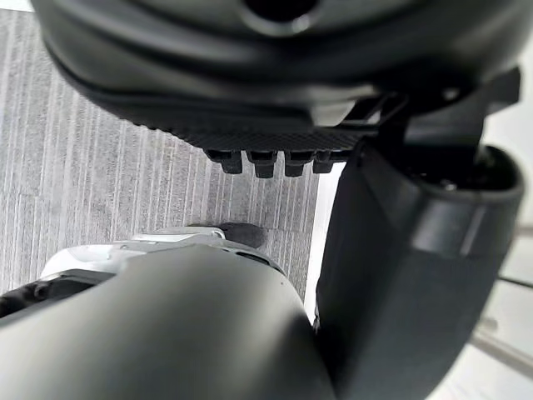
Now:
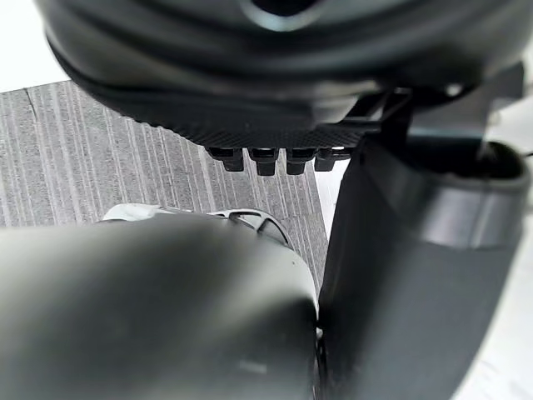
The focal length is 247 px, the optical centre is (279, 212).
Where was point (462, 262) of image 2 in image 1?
moved
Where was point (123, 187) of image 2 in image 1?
[122, 147]
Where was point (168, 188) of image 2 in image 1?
[167, 162]
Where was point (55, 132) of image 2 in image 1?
hidden
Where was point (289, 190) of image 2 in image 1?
[287, 202]
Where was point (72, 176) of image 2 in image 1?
[74, 118]
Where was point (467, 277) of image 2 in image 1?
moved
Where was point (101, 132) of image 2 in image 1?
hidden
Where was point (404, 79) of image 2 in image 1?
on the gripper
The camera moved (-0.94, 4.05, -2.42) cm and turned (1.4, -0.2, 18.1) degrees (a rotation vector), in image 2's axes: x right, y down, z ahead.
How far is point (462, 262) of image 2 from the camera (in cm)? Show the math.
In image 1: it moved, so can't triangulate
Depth by eye ≈ 4.3 cm
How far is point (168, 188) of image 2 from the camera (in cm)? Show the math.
In image 1: (167, 162)
Lens distortion: small
Corrected for the turn = (167, 162) rotated by (-1.4, 0.2, -18.1) degrees = (159, 205)
Disparity in y = 205 - 188 = 17 px
Pixels from centre = 205 - 212 = -7 px
Depth = (focal length * move down - pixels from centre * move ahead) / disparity = (247 * 4.05 - (-7) * (-2.42)) / 17 = (1000.35 - 16.94) / 17 = 983.41 / 17 = 57.8 cm
